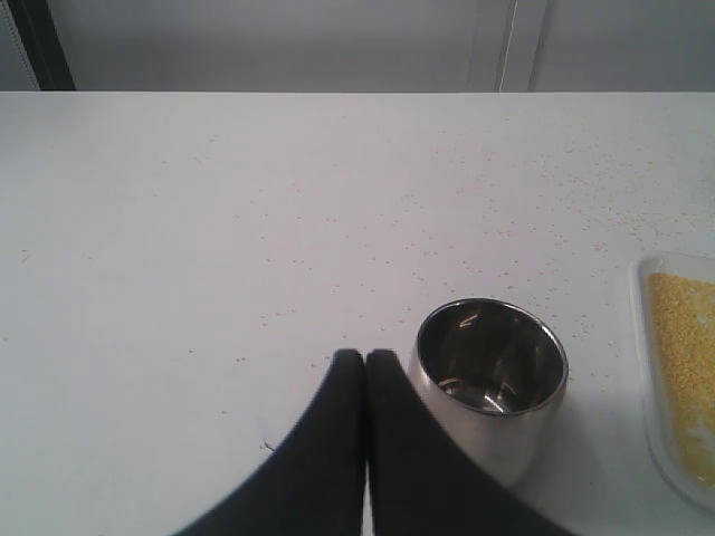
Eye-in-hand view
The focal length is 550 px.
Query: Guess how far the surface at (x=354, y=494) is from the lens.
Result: About 72 mm
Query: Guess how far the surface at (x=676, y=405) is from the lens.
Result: About 307 mm
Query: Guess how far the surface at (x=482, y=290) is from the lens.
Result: About 381 mm
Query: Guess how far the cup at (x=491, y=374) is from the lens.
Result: About 291 mm
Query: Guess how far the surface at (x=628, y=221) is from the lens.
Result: About 450 mm
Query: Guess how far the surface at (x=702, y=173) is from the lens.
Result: About 515 mm
